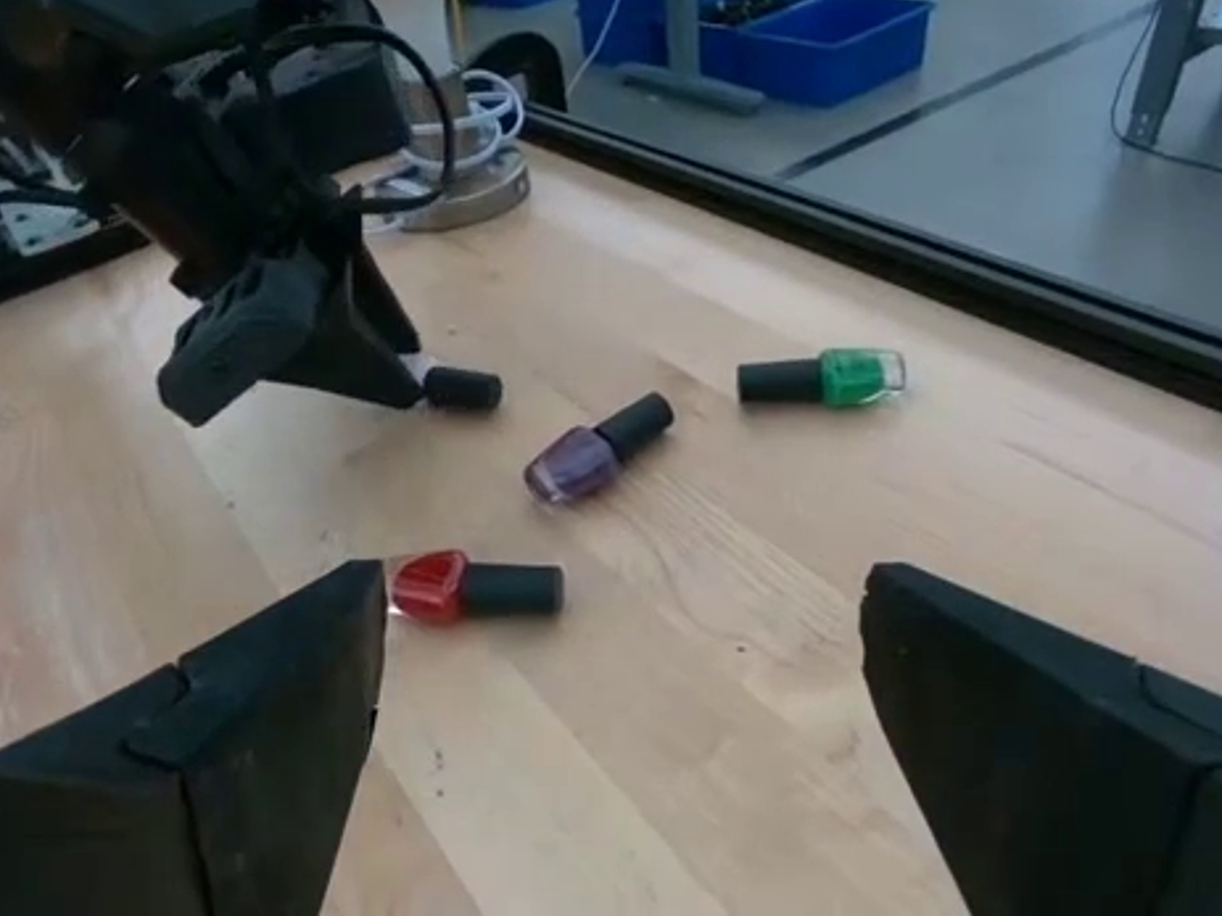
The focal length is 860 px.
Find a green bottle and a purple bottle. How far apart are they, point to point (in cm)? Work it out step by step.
Green bottle: pixel (856, 376), depth ≈ 32.2 cm
Purple bottle: pixel (574, 468), depth ≈ 30.7 cm
Difference in the image plane ≈ 11.3 cm
Depth difference = 32.2 - 30.7 = 1.5 cm
Straight-line distance = sqrt(difference in the image plane^2 + depth difference^2) = sqrt(11.3^2 + 1.5^2) = 11.4 cm
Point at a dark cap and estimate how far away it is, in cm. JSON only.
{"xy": [632, 428], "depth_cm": 32.0}
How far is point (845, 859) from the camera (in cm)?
20.3
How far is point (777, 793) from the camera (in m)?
0.218
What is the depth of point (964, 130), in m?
2.452
